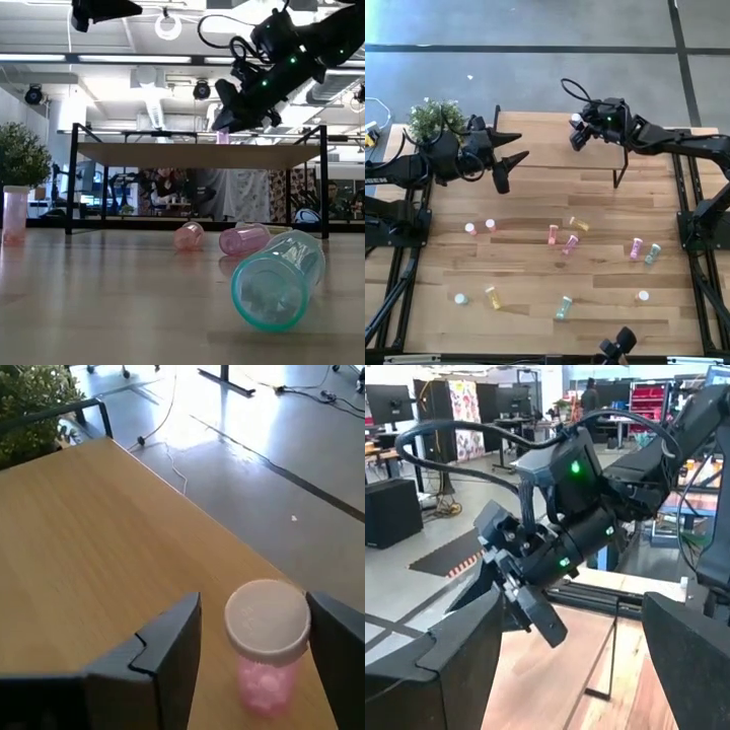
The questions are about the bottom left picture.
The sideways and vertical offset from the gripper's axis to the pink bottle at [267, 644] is 0.000 m right and 0.001 m down.
